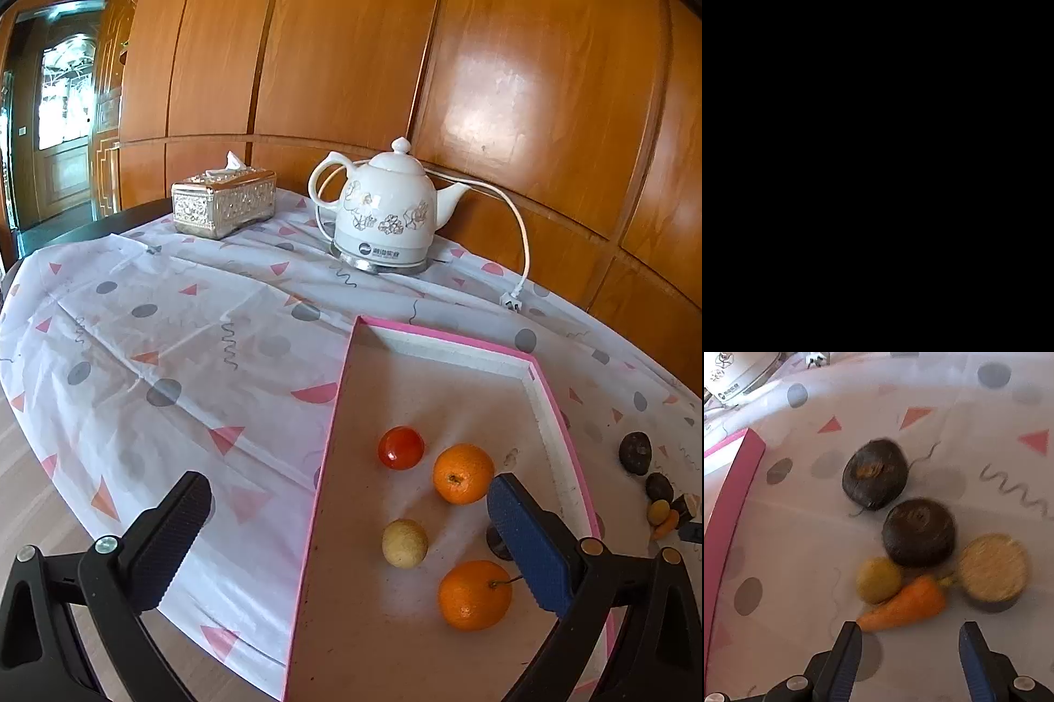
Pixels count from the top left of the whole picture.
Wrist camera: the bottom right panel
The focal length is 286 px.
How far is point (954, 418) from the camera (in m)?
0.212
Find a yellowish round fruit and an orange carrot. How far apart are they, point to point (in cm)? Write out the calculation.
Yellowish round fruit: pixel (879, 581), depth ≈ 15.0 cm
Orange carrot: pixel (903, 604), depth ≈ 14.5 cm
Offset across the image ≈ 1.8 cm
Depth offset = 15.0 - 14.5 = 0.5 cm
Distance = √(offset across the image² + depth offset²) = √(1.8² + 0.5²) = 1.9 cm
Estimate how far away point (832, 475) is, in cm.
21.8
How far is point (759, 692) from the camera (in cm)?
15.8
